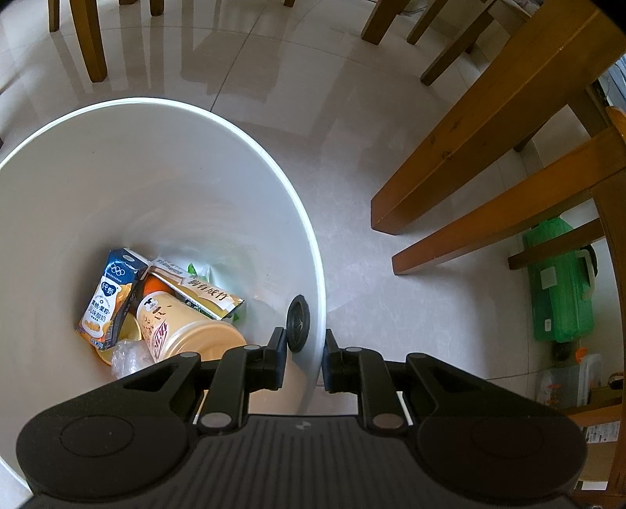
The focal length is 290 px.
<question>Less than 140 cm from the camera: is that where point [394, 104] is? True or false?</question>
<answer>True</answer>
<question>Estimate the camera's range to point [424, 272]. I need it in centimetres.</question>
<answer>47.1 cm</answer>
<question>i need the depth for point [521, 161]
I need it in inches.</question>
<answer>29.8 in</answer>
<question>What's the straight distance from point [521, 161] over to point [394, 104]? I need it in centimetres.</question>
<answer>54.5 cm</answer>
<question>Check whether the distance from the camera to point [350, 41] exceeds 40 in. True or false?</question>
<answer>False</answer>
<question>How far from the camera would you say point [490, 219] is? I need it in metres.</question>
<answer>0.272 m</answer>
